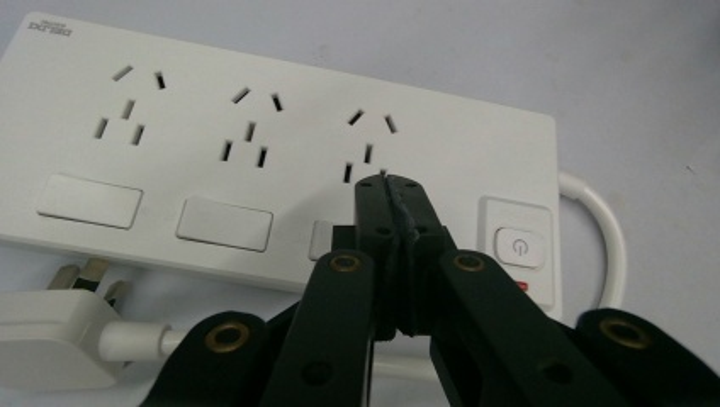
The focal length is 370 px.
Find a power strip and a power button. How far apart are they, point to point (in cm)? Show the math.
Power strip: at (189, 151), depth ~ 13.0 cm
Power button: at (518, 243), depth ~ 13.2 cm
Difference across the image ~ 12.2 cm
Depth difference = 13.2 - 13.0 = 0.2 cm
Total distance = sqrt(difference across the image**2 + depth difference**2) = sqrt(12.2**2 + 0.2**2) = 12.2 cm
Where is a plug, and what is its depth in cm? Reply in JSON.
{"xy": [68, 341], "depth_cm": 9.8}
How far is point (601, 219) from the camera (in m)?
0.161
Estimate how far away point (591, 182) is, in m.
0.175
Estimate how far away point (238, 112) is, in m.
0.137
